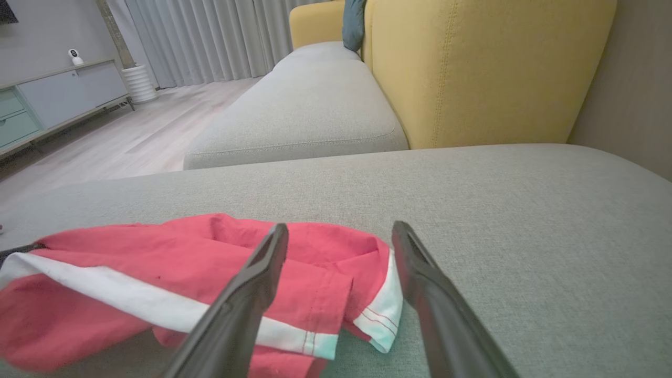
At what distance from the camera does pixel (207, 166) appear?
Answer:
60.9 cm
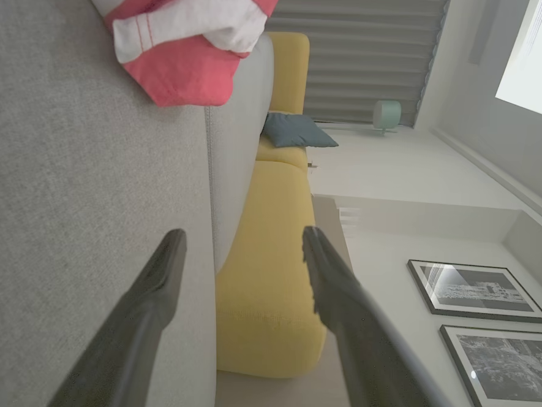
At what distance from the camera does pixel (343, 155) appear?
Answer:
288.7 cm
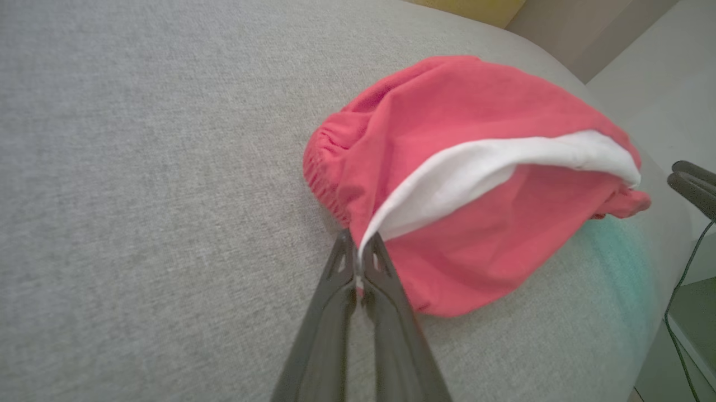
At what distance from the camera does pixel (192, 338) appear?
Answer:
9.0 cm
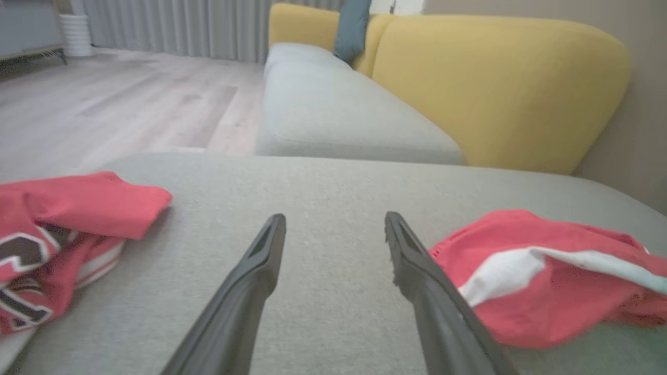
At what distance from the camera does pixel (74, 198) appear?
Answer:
18.1 cm
